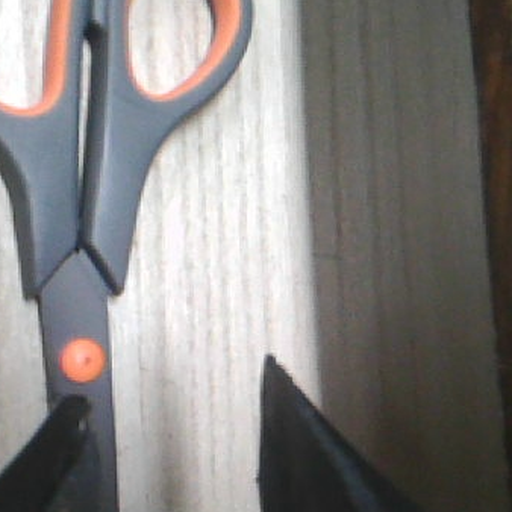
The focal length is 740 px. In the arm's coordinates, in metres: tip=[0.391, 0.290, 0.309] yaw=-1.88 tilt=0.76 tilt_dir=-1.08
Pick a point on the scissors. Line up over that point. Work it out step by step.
Scissors: at (74, 221)
Spot straight below the gripper: (38, 424)
Error right in the picture ~ 0.004 m
Error up in the picture ~ 0.044 m
Picture right, in the arm's axes = (cos(yaw), sin(yaw)) = (cos(-1.88), sin(-1.88)) = (-0.304, -0.953)
Picture up, in the arm's axes = (-sin(yaw), cos(yaw)) = (0.953, -0.304)
Move = error right * picture right + error up * picture up = 0.004 * (-0.304, -0.953) + 0.044 * (0.953, -0.304) = (0.041, -0.017) m
Goal = tip + move = (0.391, 0.290) + (0.041, -0.017) = (0.432, 0.273) m
Length of the move = sqrt(0.041**2 + (-0.017)**2) = 0.044 m
Lined up to begin with (within 0.02 m)? 0.044 >= 0.02, so no
